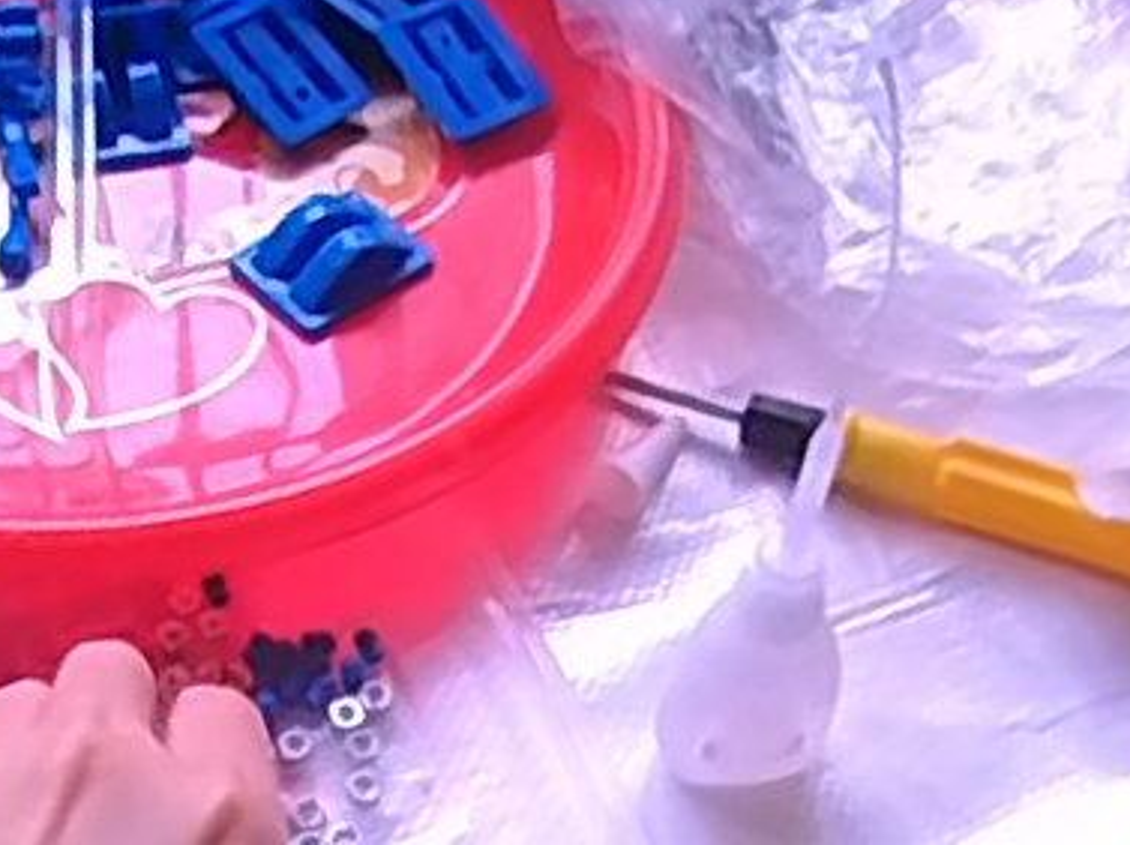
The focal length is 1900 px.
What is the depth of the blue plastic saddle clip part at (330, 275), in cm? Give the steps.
Opposite edges: (270, 314), (392, 215)
Physical size ≈ 4.0 cm
Size in pixels = √((392 − 270)² + (314 − 215)²) = 157 px
Depth = focal length × physical size / size in pixels = 1900 × 4.0 / 157 = 48.4 cm
